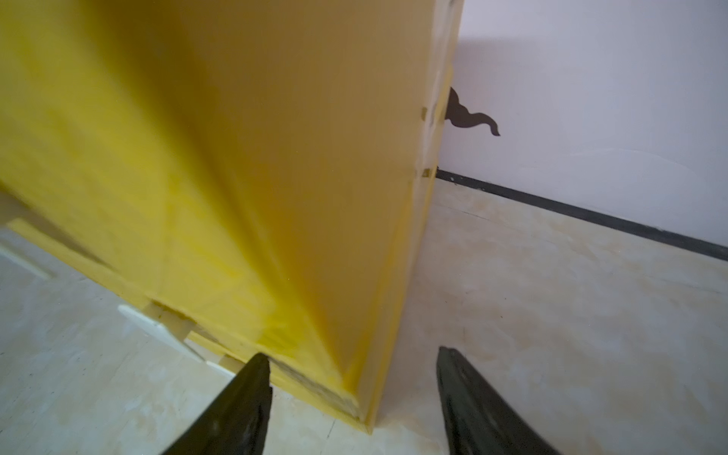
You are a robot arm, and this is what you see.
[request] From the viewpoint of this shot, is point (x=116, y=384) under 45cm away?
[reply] Yes.
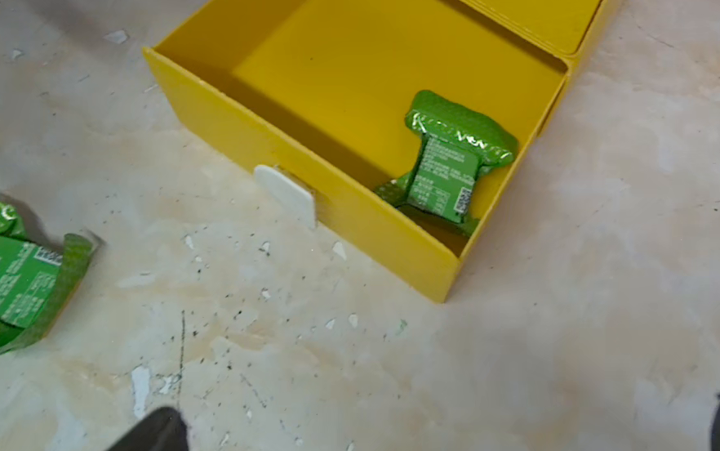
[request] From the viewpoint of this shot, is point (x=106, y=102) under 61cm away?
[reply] Yes.
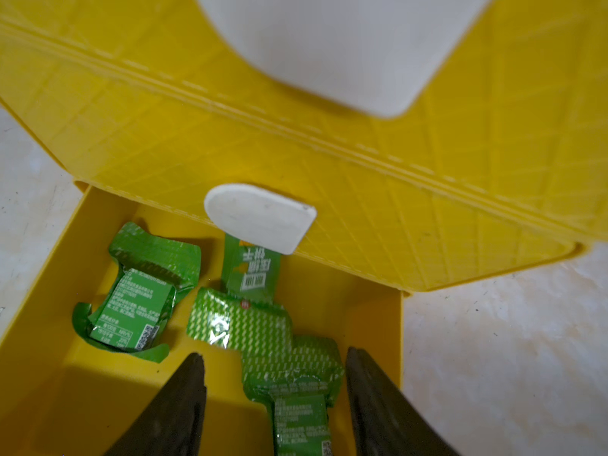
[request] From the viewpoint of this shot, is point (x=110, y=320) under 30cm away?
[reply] Yes.
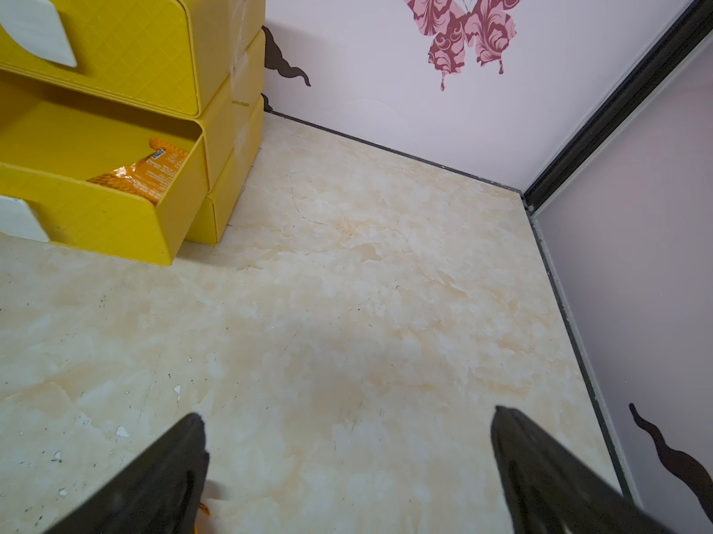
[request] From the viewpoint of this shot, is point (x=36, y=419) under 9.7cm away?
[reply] No.
